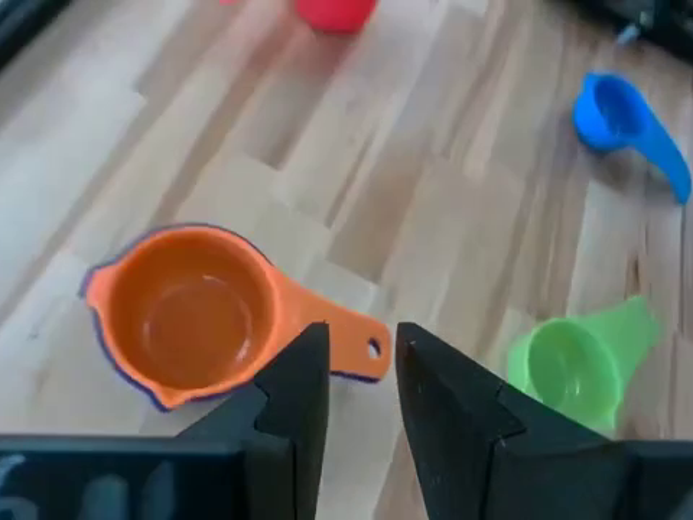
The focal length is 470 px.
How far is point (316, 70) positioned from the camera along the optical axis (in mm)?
360

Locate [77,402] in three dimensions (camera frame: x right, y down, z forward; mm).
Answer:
(-140, 74, 235)

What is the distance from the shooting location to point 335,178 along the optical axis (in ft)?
1.077

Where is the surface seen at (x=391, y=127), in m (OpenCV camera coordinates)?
(0.034, -0.100, 0.358)

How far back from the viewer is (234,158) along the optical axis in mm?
312

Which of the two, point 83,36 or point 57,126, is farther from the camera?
point 83,36

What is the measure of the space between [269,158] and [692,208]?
0.367 meters

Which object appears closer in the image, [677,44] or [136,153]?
[136,153]

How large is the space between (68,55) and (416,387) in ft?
1.101

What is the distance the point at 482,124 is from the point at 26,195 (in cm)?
33.0

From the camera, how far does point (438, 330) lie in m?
0.307

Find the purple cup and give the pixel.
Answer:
(110, 351)

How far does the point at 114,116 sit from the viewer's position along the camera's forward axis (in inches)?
11.74

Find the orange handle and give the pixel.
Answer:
[350,343]

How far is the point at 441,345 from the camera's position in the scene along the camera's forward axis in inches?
3.66

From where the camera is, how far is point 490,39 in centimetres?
42.7

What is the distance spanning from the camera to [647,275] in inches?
14.71

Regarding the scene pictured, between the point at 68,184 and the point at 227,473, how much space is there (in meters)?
0.293

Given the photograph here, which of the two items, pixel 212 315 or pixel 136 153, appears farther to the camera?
pixel 136 153
